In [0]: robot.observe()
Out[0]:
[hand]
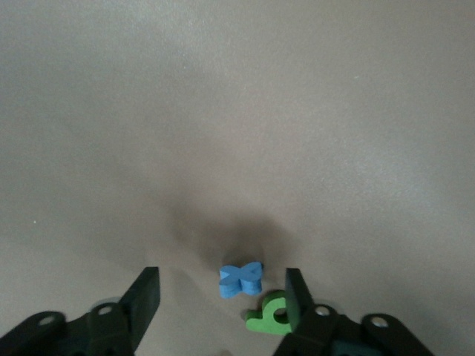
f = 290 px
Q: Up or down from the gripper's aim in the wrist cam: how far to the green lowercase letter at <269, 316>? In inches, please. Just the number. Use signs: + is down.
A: 0.6
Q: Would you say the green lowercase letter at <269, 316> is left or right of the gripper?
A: right
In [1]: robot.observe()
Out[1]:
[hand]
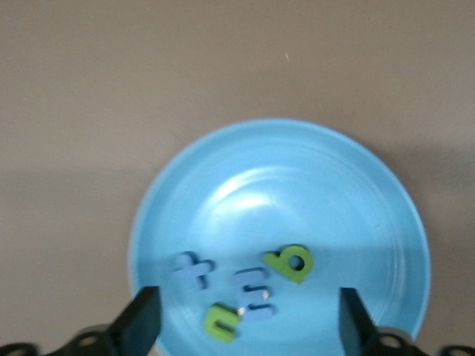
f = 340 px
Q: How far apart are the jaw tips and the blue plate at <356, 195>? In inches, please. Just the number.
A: 4.3
